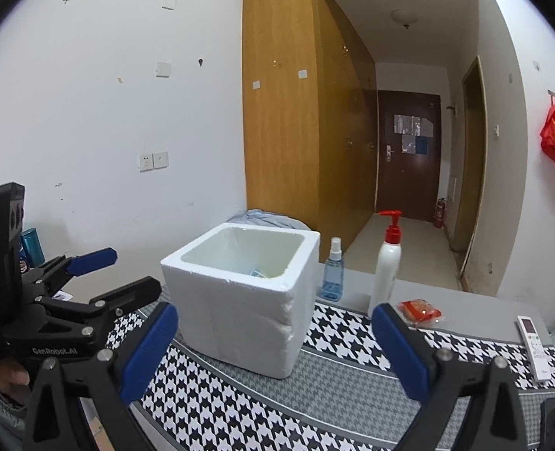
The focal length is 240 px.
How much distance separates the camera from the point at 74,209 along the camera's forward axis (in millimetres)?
753

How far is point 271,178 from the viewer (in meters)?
1.635

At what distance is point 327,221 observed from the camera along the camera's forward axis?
5.628 feet

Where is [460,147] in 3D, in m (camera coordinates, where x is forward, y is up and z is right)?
(2.162, 1.005, 2.275)

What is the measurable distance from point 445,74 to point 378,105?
133.7 centimetres

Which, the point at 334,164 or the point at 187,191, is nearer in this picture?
the point at 187,191

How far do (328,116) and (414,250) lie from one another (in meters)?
1.785

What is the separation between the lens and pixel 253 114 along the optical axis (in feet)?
5.081

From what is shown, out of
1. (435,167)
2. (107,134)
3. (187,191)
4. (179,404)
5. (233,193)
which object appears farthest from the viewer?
(435,167)

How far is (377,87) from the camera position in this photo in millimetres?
3042

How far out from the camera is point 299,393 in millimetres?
254

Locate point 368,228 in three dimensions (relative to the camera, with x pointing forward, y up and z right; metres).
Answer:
(2.986, -0.033, 1.219)

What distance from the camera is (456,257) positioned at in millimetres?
2073

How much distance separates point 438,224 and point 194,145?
3.386 metres

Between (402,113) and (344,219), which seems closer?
(344,219)

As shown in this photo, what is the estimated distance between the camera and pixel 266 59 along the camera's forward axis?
1344 mm

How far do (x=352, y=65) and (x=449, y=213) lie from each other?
226.7 centimetres

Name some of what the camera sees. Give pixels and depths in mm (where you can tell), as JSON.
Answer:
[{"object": "blue spray bottle", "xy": [333, 271], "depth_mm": 438}, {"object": "red packet", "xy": [420, 311], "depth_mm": 357}, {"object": "desk", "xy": [477, 302]}, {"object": "white pump bottle", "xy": [387, 263], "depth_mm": 349}, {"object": "remote control", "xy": [537, 346]}]
